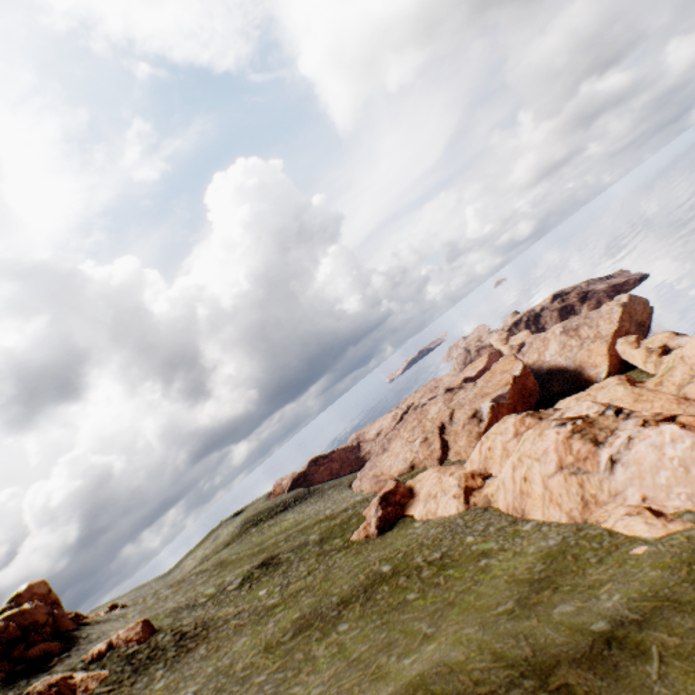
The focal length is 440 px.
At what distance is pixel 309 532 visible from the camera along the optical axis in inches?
2417

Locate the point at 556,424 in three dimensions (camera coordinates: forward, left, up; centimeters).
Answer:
(3715, -1682, -614)

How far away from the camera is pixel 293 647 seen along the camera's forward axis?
3093 cm

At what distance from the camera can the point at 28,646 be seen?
39.5m

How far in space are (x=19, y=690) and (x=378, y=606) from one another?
96.2 ft

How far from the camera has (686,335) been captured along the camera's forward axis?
222ft

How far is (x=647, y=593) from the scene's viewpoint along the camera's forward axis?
66.7ft

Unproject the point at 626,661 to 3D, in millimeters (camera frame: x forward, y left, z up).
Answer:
(16537, -9596, -10808)

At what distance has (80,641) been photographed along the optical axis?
41368 mm

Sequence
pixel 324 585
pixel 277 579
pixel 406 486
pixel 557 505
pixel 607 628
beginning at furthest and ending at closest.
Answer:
pixel 406 486 > pixel 277 579 > pixel 324 585 > pixel 557 505 > pixel 607 628

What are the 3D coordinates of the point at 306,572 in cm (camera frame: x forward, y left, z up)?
(4626, 429, -2276)

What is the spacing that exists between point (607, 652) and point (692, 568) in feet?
23.7

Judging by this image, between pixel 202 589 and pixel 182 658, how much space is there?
1519cm

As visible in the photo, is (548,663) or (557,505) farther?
(557,505)

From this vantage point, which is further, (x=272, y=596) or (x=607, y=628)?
(x=272, y=596)

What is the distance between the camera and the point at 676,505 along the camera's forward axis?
28216 millimetres

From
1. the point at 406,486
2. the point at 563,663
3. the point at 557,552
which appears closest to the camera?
the point at 563,663

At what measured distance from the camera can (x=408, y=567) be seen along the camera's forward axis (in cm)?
3603

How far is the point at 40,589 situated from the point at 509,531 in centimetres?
5268

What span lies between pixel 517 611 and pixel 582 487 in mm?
13593

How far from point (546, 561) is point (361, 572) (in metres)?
15.9

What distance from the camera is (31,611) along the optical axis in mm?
42290

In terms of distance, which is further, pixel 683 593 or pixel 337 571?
pixel 337 571
